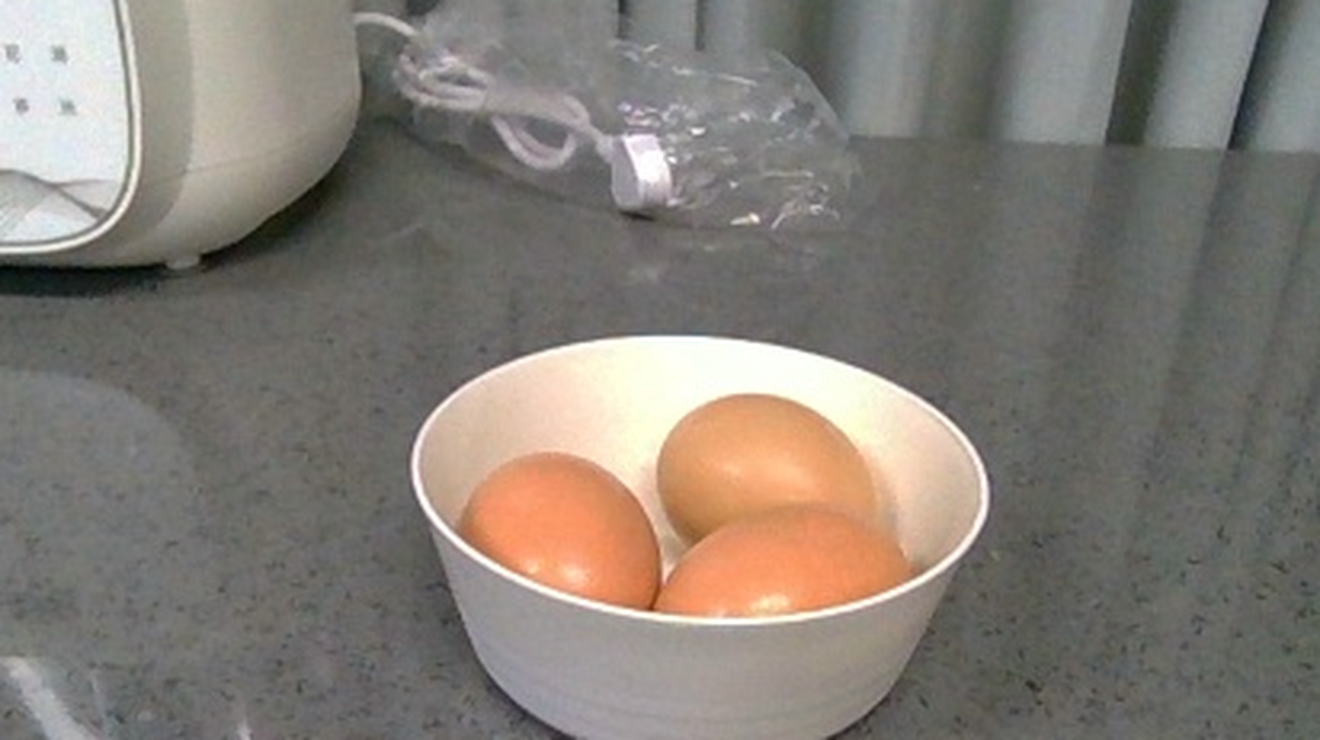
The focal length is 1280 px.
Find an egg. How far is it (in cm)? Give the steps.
Pixel: (559, 517)
Endpoints: (481, 484), (659, 565)
Apparent size = sqrt((659 - 481)^2 + (565 - 484)^2) = 196 px
Physical size: about 4.2 cm
Distance from the camera = focal length * physical size / apparent size = 1280 * 4.2 / 196 = 27.4 cm
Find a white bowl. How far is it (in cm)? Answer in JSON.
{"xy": [642, 683], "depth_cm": 22.9}
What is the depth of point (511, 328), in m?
0.44
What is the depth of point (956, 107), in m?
0.68
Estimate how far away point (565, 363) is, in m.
0.30
